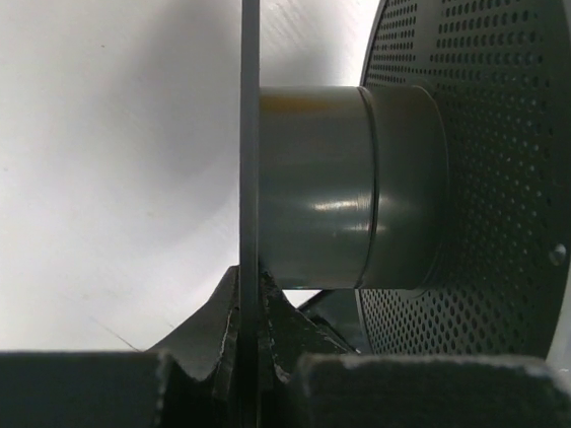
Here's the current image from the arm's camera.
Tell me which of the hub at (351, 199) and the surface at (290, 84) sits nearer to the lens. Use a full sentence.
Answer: Looking at the hub at (351, 199) and the surface at (290, 84), what sits nearer the lens is the hub at (351, 199).
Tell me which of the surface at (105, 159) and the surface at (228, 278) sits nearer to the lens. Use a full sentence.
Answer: Looking at the surface at (105, 159) and the surface at (228, 278), what sits nearer the lens is the surface at (228, 278).
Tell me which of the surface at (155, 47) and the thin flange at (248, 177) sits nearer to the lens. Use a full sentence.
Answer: Looking at the surface at (155, 47) and the thin flange at (248, 177), what sits nearer the lens is the thin flange at (248, 177).
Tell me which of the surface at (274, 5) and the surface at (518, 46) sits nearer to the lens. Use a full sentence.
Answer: Looking at the surface at (274, 5) and the surface at (518, 46), what sits nearer the lens is the surface at (518, 46).
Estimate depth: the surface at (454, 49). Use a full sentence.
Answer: From the lens, the surface at (454, 49) is about 0.142 metres away.
